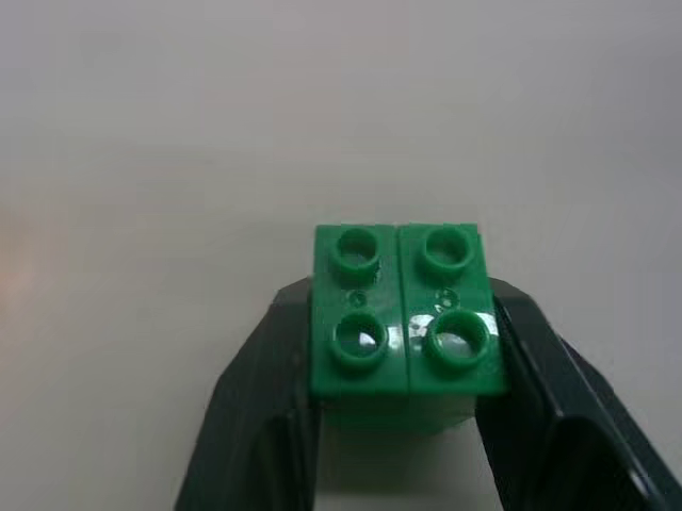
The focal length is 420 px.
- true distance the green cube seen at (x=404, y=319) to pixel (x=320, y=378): 0.018 metres
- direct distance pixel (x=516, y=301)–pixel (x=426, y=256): 0.019 metres
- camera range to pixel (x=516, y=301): 0.077 metres
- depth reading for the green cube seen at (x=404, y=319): 0.074 metres
